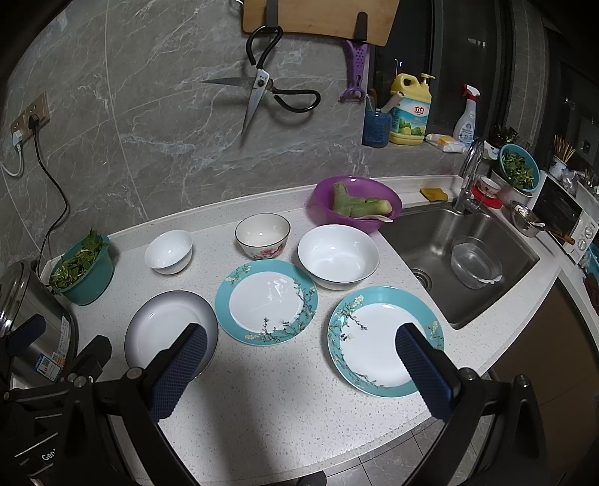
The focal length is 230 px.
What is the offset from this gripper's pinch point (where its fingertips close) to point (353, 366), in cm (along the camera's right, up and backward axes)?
(8.3, -13.4, -18.8)

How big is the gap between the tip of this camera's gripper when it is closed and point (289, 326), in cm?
25.5

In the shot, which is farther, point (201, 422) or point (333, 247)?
point (333, 247)

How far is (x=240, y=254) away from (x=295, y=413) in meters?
0.350

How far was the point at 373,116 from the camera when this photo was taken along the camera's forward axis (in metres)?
0.533

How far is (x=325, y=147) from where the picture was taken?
1.804ft

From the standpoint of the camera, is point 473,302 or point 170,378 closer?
point 170,378

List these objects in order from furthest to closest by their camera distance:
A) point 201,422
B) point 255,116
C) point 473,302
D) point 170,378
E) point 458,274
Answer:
point 458,274 > point 473,302 > point 255,116 > point 201,422 > point 170,378

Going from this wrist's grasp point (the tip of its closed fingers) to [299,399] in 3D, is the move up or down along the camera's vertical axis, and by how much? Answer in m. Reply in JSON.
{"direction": "down", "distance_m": 0.169}

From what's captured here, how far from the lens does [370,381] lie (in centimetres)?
29.5

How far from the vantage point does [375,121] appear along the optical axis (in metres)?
0.543

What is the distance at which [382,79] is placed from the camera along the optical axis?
1.777ft

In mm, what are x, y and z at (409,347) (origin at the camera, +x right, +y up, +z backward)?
(49, -41, -89)

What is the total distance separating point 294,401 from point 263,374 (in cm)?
6.3

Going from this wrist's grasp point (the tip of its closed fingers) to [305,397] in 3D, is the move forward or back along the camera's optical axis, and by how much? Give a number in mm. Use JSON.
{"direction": "forward", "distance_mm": 157}

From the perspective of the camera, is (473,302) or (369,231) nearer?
(369,231)

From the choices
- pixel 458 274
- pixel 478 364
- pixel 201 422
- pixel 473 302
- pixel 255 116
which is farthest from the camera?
pixel 458 274

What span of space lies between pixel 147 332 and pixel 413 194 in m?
0.901

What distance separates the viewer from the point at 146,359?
309 millimetres

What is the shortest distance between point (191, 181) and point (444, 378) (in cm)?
57.2

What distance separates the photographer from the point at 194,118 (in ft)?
1.277

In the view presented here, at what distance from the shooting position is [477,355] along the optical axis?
0.309 metres

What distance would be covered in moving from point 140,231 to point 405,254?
0.890 m

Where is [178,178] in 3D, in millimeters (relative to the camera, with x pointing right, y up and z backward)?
(-288, 187, -468)

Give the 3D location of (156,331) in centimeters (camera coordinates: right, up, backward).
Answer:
(-26.7, -14.0, -35.0)

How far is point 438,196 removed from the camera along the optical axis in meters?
0.748

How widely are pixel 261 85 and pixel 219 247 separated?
14.82 inches
